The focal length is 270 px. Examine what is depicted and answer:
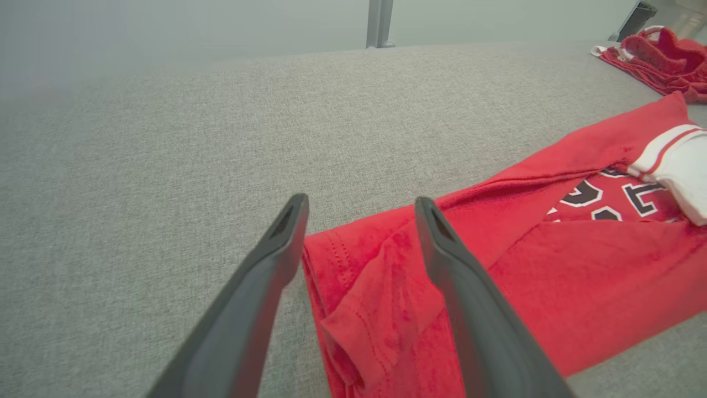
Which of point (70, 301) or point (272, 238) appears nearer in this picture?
point (272, 238)

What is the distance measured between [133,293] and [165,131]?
0.437ft

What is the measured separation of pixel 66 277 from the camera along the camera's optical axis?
138 mm

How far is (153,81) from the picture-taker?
0.267 metres

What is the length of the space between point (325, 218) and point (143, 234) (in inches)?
4.27

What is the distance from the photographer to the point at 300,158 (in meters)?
0.199

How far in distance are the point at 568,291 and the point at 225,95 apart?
300 millimetres

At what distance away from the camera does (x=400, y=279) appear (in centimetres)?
12.0

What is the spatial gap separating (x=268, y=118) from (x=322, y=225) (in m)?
0.117

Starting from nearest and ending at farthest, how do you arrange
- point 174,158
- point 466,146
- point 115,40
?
point 174,158, point 466,146, point 115,40

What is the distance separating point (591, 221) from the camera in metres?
0.166

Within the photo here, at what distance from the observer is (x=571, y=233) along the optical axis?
160 mm

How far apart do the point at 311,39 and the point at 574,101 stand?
19.64 inches

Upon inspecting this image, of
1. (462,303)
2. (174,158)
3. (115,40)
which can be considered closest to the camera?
(462,303)

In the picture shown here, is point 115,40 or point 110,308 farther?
point 115,40

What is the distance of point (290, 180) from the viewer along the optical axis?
7.31 inches

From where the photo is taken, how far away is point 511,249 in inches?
6.08

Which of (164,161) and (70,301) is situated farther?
(164,161)

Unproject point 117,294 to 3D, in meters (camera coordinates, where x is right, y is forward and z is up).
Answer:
(-0.123, 0.135, -0.055)

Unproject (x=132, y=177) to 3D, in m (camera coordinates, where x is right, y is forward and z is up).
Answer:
(-0.154, 0.182, 0.009)

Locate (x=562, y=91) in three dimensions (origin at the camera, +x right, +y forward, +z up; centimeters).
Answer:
(23.2, 28.8, 10.9)

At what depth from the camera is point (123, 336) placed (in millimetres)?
123

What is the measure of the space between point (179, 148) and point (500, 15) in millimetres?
861
